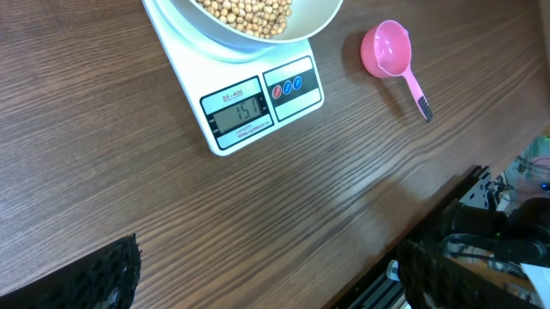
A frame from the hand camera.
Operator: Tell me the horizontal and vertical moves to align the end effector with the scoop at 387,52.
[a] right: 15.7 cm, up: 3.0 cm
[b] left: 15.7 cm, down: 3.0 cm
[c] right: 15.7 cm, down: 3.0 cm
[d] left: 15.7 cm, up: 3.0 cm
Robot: a
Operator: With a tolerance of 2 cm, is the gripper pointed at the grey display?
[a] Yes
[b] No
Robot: b
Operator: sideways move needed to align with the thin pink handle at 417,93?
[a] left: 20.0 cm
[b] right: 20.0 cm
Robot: b
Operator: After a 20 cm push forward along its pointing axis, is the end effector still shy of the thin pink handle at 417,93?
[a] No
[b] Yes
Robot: b
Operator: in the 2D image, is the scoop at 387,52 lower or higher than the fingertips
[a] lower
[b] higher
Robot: b
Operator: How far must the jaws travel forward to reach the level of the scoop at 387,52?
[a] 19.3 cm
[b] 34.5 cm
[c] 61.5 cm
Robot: b
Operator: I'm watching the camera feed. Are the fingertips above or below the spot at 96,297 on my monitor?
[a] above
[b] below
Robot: a
